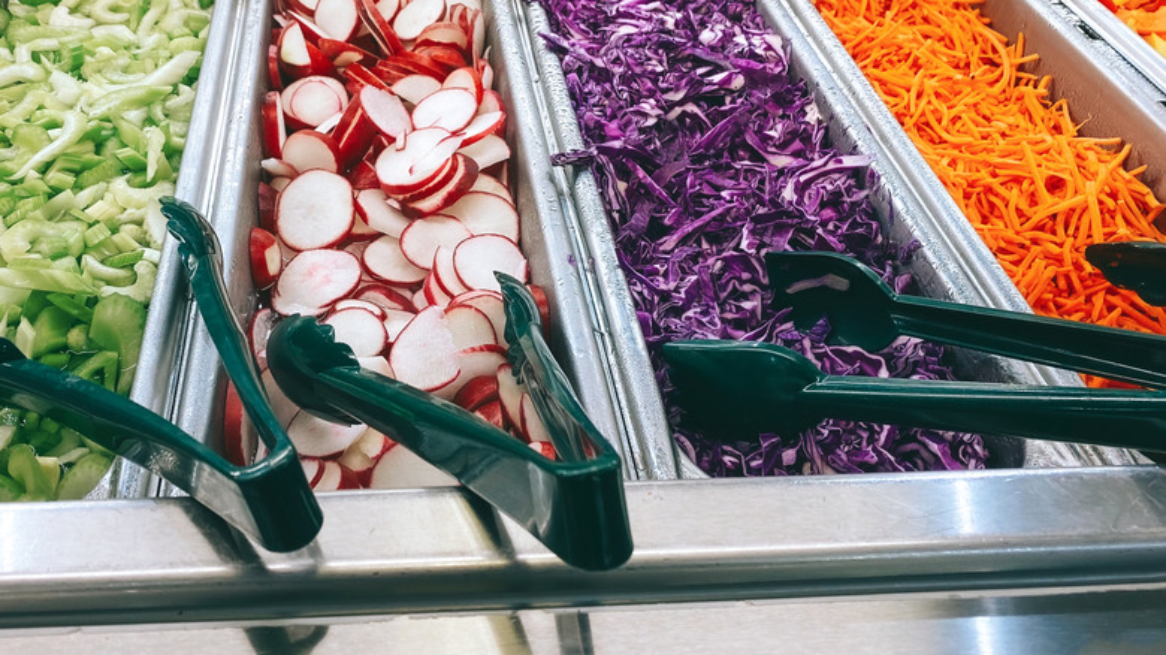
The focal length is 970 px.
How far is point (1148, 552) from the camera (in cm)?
54.8
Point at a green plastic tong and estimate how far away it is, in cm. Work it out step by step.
Pixel: (471, 441)
Edges: (274, 331), (627, 513)
Apparent size = sqrt((627 - 274)**2 + (513 - 331)**2) = 397 px
True size ~ 19.0 cm
Distance from the camera = focal length * true size / apparent size = 970 * 19.0 / 397 = 46.4 cm
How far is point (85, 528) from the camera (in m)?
0.52
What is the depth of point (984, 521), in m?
0.55
